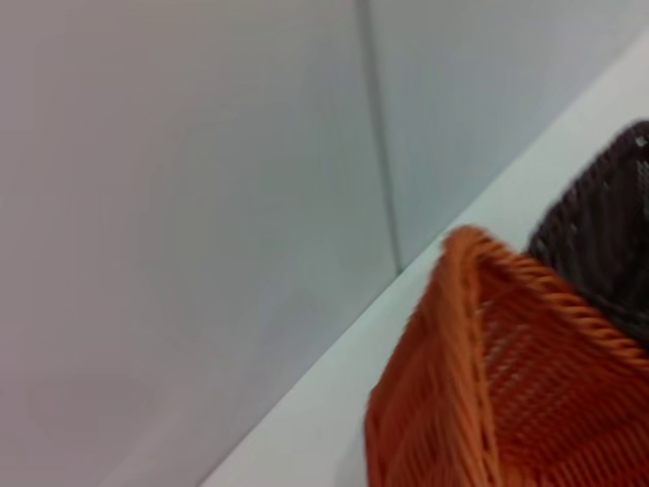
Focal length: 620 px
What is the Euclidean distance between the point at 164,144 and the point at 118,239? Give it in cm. The distance is about 5.5 cm.
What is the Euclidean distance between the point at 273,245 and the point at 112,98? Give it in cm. The distance is about 16.4 cm.
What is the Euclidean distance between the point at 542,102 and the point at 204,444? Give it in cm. The distance is about 48.3 cm.
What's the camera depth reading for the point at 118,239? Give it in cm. It's roughly 32.3 cm from the lens.
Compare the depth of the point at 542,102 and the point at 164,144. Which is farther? I think the point at 542,102.
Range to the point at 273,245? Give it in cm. It's about 42.4 cm away.
